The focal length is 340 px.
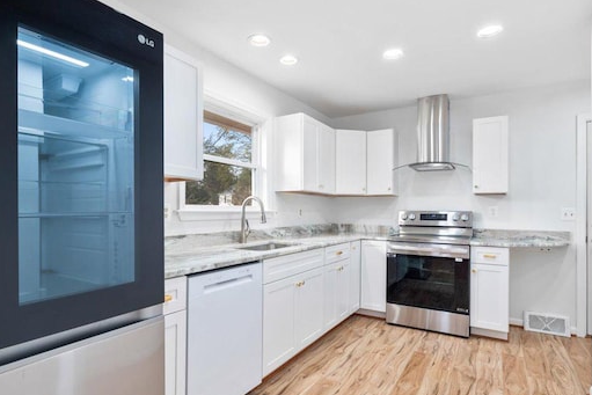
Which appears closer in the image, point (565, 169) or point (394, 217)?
point (565, 169)

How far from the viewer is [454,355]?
9.48ft

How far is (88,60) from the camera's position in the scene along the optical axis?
95 centimetres

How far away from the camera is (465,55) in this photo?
289 cm

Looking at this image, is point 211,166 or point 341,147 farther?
point 341,147

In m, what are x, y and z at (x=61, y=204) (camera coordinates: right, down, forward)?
(-0.60, 0.02, 0.86)

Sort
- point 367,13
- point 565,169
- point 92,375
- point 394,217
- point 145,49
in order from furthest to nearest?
point 394,217 → point 565,169 → point 367,13 → point 145,49 → point 92,375

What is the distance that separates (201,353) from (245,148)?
2057mm

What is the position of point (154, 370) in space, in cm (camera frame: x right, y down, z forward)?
(-45, 55, 108)

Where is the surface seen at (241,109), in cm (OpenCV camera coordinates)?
(-50, -79, 311)

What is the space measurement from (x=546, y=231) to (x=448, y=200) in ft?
3.13

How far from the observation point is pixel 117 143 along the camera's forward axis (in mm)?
1009

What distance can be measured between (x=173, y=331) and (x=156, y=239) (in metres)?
0.72

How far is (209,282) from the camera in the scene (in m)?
1.79

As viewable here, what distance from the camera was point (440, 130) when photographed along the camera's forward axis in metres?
3.88

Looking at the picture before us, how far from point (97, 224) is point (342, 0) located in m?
1.90

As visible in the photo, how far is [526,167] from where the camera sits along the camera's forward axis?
3703 mm

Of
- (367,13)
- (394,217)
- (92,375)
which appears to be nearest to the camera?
(92,375)

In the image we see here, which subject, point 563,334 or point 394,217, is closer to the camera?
point 563,334

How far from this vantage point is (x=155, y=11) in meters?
2.20

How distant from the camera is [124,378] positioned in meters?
0.98

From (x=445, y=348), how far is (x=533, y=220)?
169cm

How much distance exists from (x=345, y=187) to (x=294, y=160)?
0.98 metres
